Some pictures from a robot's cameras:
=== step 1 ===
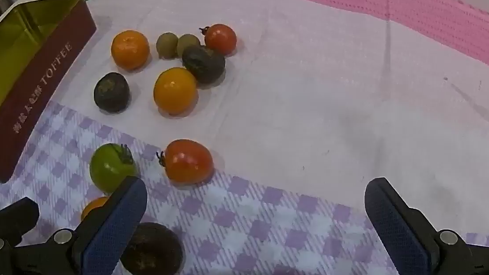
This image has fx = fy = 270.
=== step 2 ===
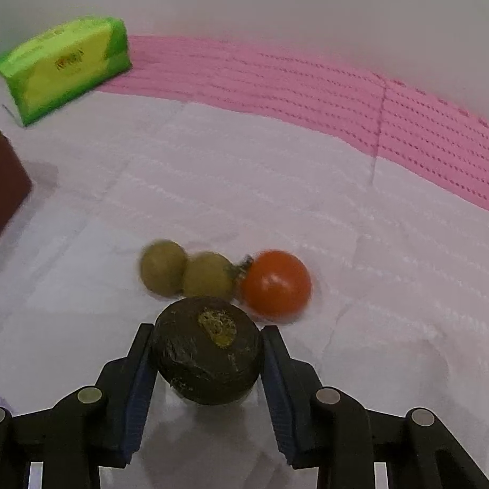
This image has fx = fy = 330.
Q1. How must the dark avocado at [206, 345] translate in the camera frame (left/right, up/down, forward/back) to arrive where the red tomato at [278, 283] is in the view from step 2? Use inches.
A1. Right: 1.2 inches; up: 0.6 inches; forward: 1.4 inches

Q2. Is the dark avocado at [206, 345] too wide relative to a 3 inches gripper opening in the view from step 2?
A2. No

